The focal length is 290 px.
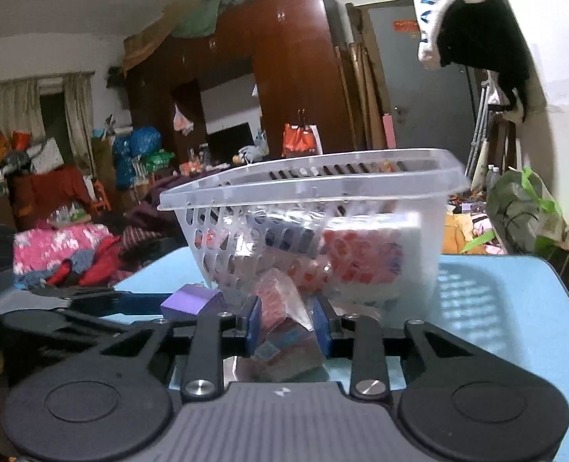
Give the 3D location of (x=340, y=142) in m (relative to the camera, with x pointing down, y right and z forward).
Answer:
(-0.728, 0.460, 2.277)

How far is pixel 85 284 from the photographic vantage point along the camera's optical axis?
930mm

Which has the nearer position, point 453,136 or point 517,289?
point 517,289

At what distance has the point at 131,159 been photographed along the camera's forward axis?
2951 millimetres

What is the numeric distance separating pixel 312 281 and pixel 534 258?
0.912 feet

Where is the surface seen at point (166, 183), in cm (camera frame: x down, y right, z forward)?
(-20.1, -50.0, 115.0)

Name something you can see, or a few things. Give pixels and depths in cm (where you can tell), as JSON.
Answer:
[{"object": "basket", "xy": [330, 176]}, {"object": "red wrapped packet", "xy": [281, 308]}, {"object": "purple box", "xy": [191, 300], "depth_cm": 21.5}, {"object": "table", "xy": [505, 304], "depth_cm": 20.2}]

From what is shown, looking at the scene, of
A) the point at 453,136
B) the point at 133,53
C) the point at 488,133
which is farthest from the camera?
the point at 133,53

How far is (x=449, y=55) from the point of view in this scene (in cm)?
83.2

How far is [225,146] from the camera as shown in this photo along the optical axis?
3.073m

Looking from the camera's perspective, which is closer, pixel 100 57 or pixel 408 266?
pixel 408 266

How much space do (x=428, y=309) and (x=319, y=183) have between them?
0.150 metres

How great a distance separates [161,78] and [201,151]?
103.9cm

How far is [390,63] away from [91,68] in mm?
3711

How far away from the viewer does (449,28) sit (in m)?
0.752

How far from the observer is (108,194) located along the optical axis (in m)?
3.204

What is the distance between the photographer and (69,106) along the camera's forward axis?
2.716 metres

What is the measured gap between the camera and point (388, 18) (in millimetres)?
1936
